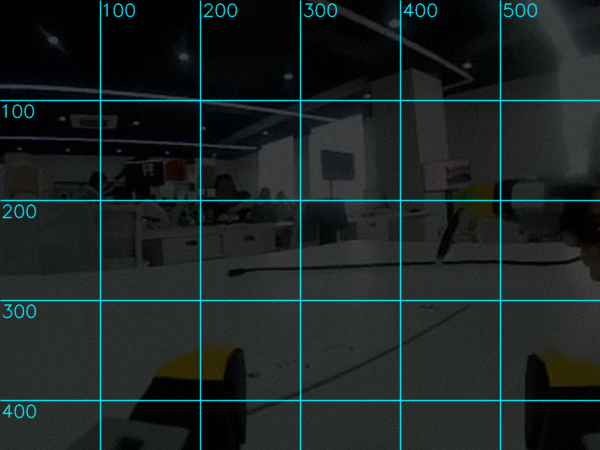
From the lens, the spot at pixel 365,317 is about thirty-four centimetres away.
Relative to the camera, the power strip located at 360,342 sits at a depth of twenty-eight centimetres.
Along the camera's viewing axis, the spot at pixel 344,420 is seventeen centimetres out.
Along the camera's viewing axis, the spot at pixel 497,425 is fourteen centimetres out.
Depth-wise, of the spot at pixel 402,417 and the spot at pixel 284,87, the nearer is the spot at pixel 402,417.
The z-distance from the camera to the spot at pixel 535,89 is three hundred eighty-seven centimetres.
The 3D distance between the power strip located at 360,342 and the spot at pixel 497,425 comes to fifteen centimetres.
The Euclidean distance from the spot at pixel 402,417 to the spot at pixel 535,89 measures five hundred twenty-nine centimetres.
